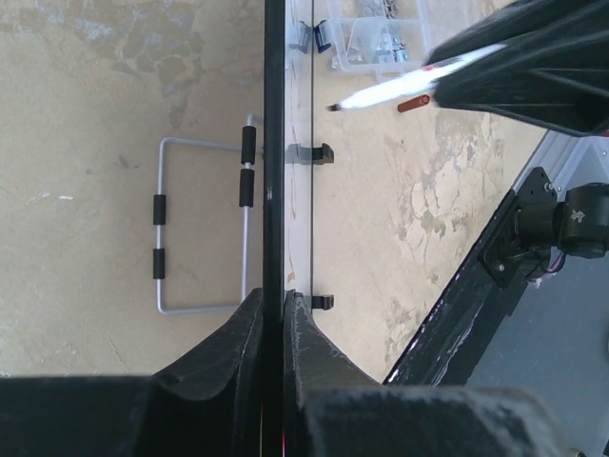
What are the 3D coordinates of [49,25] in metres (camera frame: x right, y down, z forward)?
(-0.200, -0.159, 0.314)

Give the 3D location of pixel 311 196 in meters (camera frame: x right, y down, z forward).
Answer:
(0.007, -0.034, 0.437)

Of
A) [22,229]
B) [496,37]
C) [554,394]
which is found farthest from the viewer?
[554,394]

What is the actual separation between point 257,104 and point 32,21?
19.1 centimetres

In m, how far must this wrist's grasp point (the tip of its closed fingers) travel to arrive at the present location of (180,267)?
0.239

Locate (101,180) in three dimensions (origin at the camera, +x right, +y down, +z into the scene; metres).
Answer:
(-0.167, -0.039, 0.332)

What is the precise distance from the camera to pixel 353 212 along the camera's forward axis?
1.525ft

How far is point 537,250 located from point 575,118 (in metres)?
0.459

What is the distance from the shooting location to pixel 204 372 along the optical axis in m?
0.076

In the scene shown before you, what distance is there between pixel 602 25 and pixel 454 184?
41.4 cm

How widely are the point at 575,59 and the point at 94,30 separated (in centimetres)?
33.9

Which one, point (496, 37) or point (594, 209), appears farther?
point (594, 209)

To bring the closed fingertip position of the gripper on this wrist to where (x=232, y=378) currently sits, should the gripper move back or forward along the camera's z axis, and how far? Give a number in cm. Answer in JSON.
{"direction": "back", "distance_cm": 7.5}

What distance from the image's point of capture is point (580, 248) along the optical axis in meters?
0.503

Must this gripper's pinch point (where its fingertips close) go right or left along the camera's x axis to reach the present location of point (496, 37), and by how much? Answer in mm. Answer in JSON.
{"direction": "right", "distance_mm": 88}

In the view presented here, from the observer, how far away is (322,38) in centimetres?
42.6

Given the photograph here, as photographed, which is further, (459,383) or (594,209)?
(459,383)

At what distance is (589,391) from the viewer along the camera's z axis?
0.719 meters

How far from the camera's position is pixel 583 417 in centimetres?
71.0

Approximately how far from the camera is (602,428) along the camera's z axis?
2.439 feet

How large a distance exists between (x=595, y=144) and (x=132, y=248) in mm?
789

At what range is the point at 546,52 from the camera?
0.156 metres

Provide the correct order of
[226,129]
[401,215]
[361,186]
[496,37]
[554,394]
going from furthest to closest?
[554,394], [401,215], [361,186], [226,129], [496,37]

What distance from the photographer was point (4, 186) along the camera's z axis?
29.8cm

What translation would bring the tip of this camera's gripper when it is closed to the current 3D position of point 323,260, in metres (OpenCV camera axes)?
(0.030, 0.009, 0.295)

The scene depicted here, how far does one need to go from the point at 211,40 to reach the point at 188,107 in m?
0.069

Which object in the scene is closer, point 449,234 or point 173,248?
point 173,248
